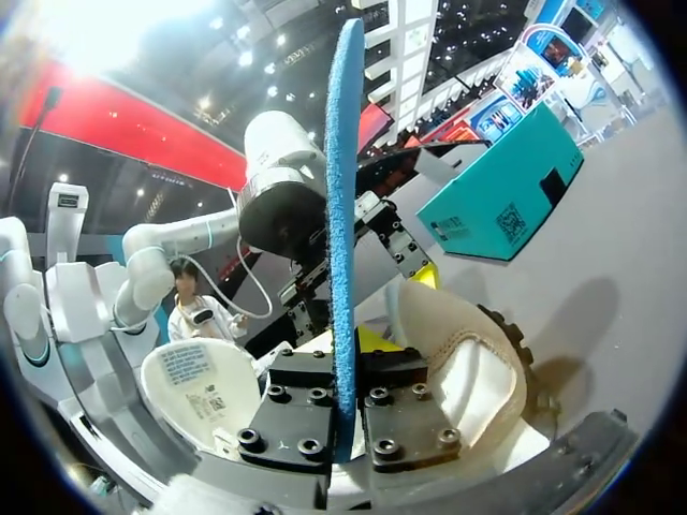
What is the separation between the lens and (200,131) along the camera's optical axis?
4272 millimetres

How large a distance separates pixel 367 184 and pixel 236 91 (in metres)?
4.424

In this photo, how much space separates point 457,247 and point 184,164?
20.005 feet

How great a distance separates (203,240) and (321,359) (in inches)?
23.77

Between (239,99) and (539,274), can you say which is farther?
(239,99)

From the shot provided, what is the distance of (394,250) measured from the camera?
0.532 ft

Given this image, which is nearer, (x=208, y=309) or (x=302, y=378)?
(x=302, y=378)

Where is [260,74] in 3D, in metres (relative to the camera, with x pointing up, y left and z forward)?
(4.160, 2.120, 4.003)

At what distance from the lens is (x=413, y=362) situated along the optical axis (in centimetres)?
7.6

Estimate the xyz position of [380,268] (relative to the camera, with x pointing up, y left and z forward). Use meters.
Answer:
(-0.238, -0.359, 2.538)

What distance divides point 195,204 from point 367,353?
6646 millimetres

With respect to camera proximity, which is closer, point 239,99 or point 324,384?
point 324,384

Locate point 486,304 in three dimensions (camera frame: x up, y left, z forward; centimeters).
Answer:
(-6.7, -16.3, 22.8)

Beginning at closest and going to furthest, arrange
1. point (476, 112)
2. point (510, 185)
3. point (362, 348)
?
point (362, 348) → point (510, 185) → point (476, 112)

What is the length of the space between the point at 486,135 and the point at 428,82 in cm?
259.0

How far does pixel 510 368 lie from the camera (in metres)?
0.063

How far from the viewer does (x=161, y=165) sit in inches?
148.64

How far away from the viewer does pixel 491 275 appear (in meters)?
0.280

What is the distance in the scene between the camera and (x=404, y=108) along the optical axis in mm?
6202

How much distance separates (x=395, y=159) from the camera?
252.9cm

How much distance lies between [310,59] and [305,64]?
7.93 inches

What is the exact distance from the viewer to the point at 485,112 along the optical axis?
5176mm

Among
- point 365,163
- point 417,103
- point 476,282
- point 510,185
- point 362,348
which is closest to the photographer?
point 362,348
